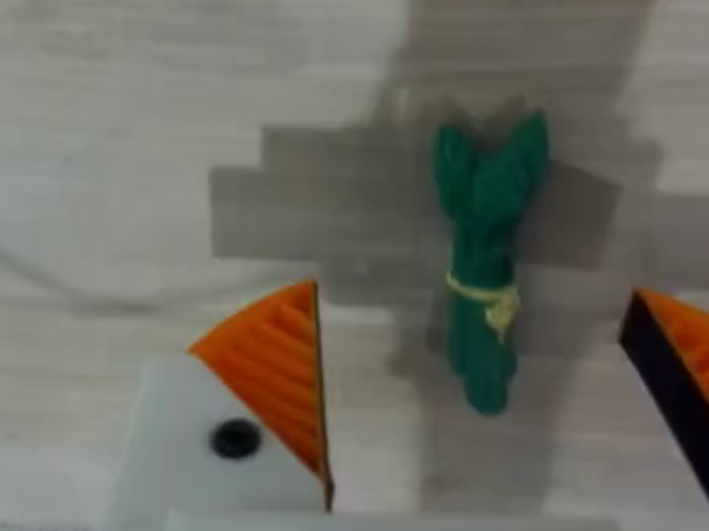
Verify: the surface at (429, 388) has smaller depth from the camera than the vegetable at (483, 262).
Options: No | Yes

No

Verify: the surface at (702, 139) has smaller depth from the camera than the surface at (530, 341).
Options: No | Yes

Yes

Verify: the surface at (415, 261) has smaller depth from the camera than the surface at (343, 45).
Options: Yes | No

No

What's the depth of the surface at (178, 147) in this frame?
Options: 29.9 cm | 10.9 cm | 15.2 cm | 21.3 cm

21.3 cm

In the actual world, the vegetable at (483, 262) is how far from the surface at (122, 169)?
Options: 7.0 cm | 12.3 cm

12.3 cm

How far does the camera sit from the surface at (122, 169)?
Options: 21.7 cm | 10.6 cm | 44.8 cm

21.7 cm

